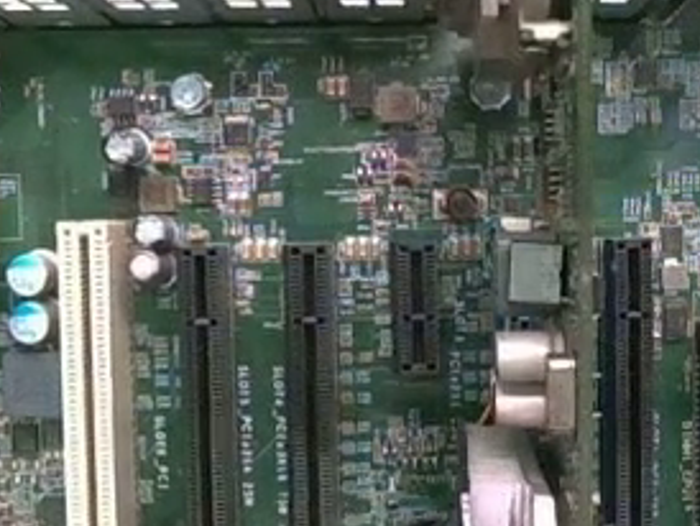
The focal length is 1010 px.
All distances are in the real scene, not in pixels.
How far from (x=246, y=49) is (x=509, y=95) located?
0.052m

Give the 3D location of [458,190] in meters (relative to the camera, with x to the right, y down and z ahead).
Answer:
(0.021, -0.014, 0.196)

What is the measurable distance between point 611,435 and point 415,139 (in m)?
0.070

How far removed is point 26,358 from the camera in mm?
199

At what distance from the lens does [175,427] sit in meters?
0.202

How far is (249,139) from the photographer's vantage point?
20.0 centimetres

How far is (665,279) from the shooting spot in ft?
0.639

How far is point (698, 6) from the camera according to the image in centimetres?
19.4

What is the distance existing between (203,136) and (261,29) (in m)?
0.024

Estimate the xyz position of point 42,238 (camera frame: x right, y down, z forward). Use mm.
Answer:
(-60, -5, 203)

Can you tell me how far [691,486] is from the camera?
196 mm

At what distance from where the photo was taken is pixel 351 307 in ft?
0.654

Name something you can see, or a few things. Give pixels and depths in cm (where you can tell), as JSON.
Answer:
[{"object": "green motherboard", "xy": [389, 190], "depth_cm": 19.9}, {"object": "gpu", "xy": [519, 488]}]

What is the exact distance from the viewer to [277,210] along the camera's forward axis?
20.0cm

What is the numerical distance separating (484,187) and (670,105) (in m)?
0.040
